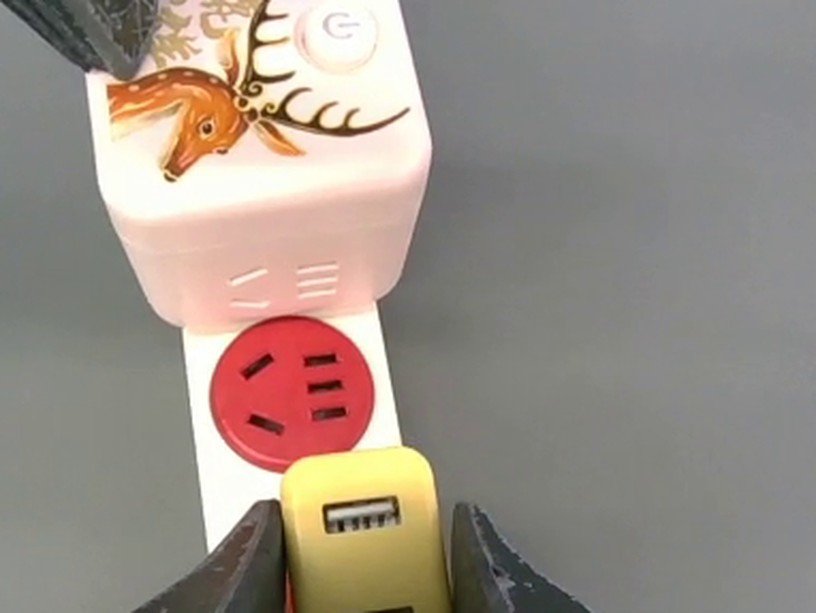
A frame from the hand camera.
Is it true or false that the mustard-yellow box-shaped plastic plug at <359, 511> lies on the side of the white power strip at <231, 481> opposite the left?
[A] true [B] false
A
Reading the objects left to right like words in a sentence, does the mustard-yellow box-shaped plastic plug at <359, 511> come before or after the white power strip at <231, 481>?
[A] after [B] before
A
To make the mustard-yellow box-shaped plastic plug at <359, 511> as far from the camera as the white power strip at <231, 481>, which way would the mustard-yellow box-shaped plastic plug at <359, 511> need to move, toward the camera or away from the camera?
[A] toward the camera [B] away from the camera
B
